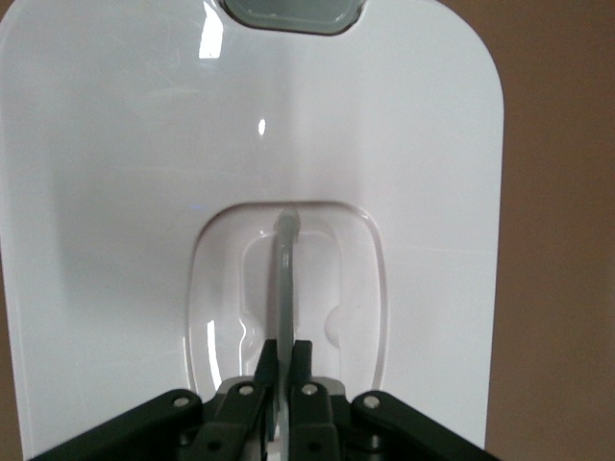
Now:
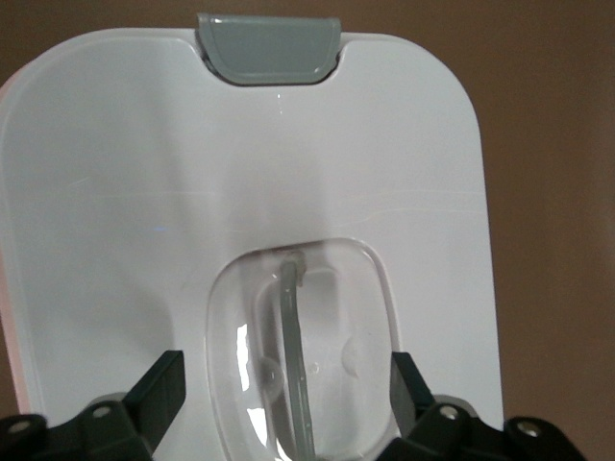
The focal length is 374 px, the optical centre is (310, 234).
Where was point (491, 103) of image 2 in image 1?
[519, 155]
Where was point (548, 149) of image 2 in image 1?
[573, 205]
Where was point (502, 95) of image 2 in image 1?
[533, 148]
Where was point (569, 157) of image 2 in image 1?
[596, 216]
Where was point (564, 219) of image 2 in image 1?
[575, 274]
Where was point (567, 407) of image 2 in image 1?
[536, 440]
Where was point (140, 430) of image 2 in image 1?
on the gripper
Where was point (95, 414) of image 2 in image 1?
on the gripper
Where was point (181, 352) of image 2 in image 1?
on the gripper
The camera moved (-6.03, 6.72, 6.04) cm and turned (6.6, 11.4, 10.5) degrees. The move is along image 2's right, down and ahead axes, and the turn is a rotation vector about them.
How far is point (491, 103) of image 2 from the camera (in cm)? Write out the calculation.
Same point in image 1: (519, 155)
Lens distortion: small
Without the rotation = (519, 155) rotated by (-6.6, -11.4, -10.5) degrees = (415, 177)
Disparity in x = 415 - 491 = -76 px
Pixels from centre = 415 - 310 = 105 px
Depth = (focal length * move right - pixels from centre * move ahead) / disparity = (374 * (-6.03) - 105 * 6.04) / (-76) = (-2255.22 - 634.2) / (-76) = -2889.42 / (-76) = 38.0 cm
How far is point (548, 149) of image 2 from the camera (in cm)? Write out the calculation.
Same point in image 1: (573, 205)
Lens distortion: small
Without the rotation = (573, 205) rotated by (-6.6, -11.4, -10.5) degrees = (468, 213)
Disparity in x = 468 - 548 = -80 px
Pixels from centre = 468 - 310 = 158 px
Depth = (focal length * move right - pixels from centre * move ahead) / disparity = (374 * (-6.03) - 158 * 6.04) / (-80) = (-2255.22 - 954.32) / (-80) = -3209.54 / (-80) = 40.1 cm
